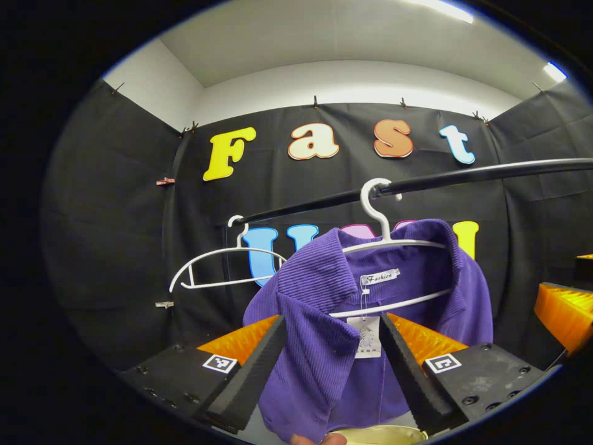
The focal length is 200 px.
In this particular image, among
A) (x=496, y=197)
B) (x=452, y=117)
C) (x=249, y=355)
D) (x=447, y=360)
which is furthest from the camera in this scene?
(x=452, y=117)

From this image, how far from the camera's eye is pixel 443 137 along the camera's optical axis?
0.724m

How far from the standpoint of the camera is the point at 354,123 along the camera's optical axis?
84.7 centimetres

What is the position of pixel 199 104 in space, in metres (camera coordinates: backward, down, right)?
(-1.481, -1.322, -1.052)

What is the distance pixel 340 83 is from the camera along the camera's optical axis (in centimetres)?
110.1

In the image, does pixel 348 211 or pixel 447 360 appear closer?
pixel 447 360

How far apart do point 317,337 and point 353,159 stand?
81.1cm

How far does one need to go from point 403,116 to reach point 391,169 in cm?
40.6

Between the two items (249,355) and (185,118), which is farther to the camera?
(185,118)

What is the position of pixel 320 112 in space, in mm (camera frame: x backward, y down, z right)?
(-897, -662, 97)

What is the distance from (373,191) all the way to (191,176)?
101.1cm

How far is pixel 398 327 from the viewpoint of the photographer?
0.343ft

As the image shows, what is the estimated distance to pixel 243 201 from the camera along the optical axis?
0.876 meters

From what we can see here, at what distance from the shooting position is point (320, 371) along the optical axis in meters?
0.177

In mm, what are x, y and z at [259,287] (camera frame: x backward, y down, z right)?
(-821, 318, -174)

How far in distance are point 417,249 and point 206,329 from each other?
1109 mm

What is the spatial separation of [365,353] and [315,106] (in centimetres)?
117.9

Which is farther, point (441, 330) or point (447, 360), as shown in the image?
point (441, 330)

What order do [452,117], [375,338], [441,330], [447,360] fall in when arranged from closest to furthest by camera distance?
[447,360], [441,330], [375,338], [452,117]

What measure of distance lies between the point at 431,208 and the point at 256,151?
2.845 ft

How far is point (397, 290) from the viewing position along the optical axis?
232mm

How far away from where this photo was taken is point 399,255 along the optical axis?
23.6cm

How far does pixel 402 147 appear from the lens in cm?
77.1
